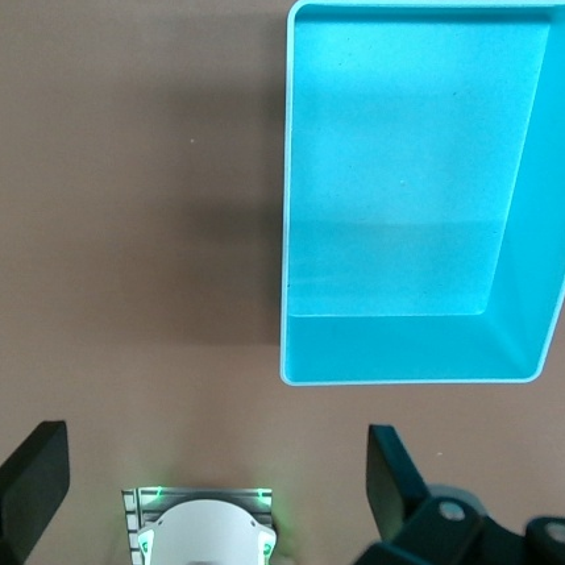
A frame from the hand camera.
### Which side would I find the turquoise bin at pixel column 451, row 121 on relative to my fingers, left or right?
right

### In the gripper's frame of reference, is the turquoise bin up or down from the jaws' axis, and how much? Report lengths in metres.
up by 0.143

### How far must you still advance to be level with the turquoise bin? Report lengths in metres. Digits only.
0.317

